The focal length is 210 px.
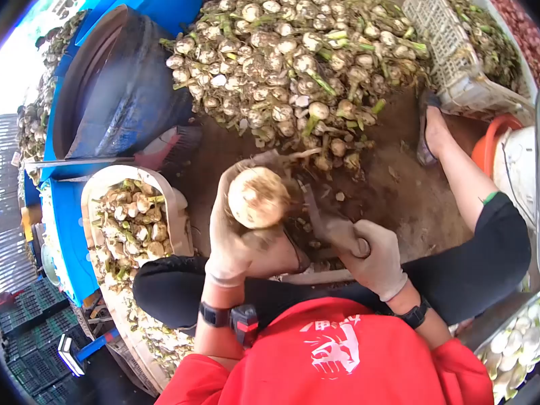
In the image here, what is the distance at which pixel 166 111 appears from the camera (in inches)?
22.30

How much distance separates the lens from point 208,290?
263mm

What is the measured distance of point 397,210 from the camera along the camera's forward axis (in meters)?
0.560

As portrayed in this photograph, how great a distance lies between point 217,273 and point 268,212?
0.361 feet

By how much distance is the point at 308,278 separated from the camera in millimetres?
474

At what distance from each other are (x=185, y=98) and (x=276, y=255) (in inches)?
23.24

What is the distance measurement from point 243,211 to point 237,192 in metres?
0.021

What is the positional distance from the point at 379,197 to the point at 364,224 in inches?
14.12

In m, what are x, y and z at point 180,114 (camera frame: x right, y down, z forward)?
(-0.319, -0.315, 0.639)

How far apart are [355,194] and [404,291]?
0.400m

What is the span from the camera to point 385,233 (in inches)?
9.73

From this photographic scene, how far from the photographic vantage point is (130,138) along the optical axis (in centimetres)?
52.1

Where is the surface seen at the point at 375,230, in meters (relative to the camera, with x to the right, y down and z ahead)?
(0.145, 0.038, 0.257)

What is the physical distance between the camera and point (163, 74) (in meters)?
0.462

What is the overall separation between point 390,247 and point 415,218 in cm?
43.1

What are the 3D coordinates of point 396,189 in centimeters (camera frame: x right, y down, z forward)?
(38.8, -4.3, 55.0)

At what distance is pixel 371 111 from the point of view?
48.9cm

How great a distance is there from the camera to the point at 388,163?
0.549m
